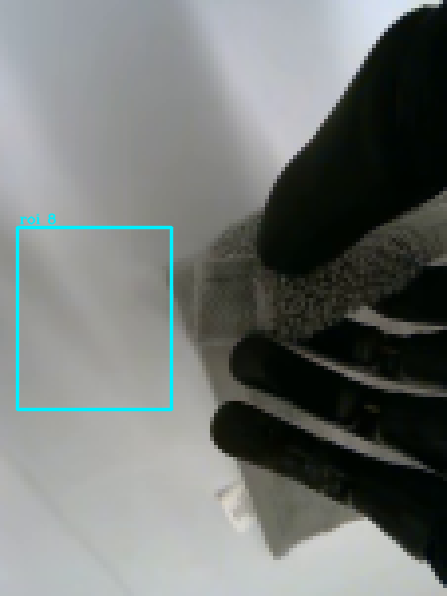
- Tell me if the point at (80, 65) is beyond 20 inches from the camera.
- no
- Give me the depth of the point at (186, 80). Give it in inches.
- about 10.6 inches
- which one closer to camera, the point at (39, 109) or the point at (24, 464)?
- the point at (39, 109)
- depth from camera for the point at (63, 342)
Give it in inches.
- about 11.8 inches
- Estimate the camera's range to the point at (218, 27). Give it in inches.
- about 10.4 inches
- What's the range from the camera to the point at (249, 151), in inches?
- about 11.2 inches
